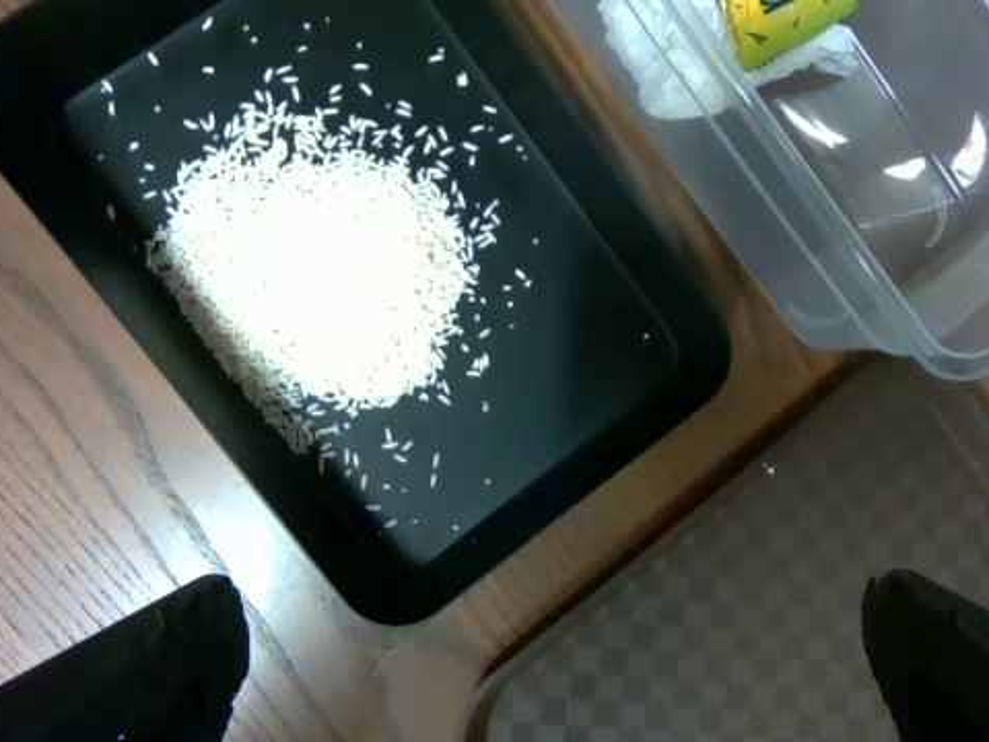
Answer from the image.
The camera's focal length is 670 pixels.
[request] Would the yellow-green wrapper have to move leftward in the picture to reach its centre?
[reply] yes
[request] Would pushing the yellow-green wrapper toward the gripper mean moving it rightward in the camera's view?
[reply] no
